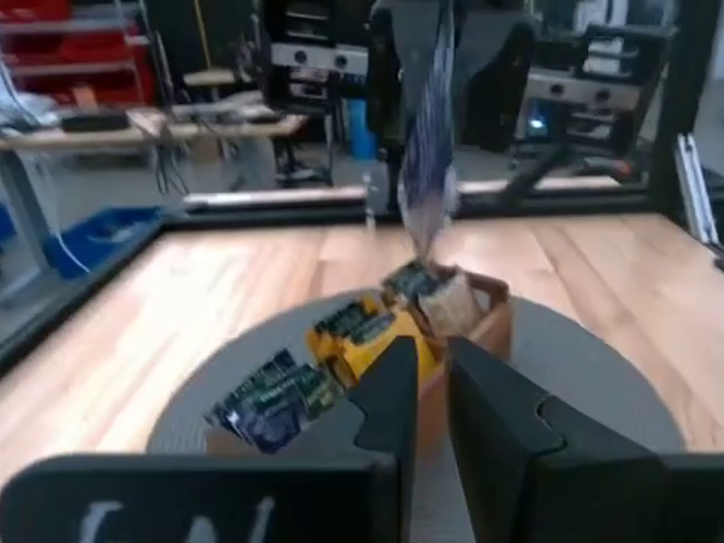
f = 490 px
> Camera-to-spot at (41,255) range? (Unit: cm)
Approx. 266.8 cm.
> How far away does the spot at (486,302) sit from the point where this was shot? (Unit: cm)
Approx. 39.8 cm.
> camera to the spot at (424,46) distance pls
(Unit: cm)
Approx. 19.3 cm.
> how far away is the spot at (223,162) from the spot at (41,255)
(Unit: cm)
Approx. 153.5 cm.
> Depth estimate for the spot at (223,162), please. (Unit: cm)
Approx. 383.7 cm.
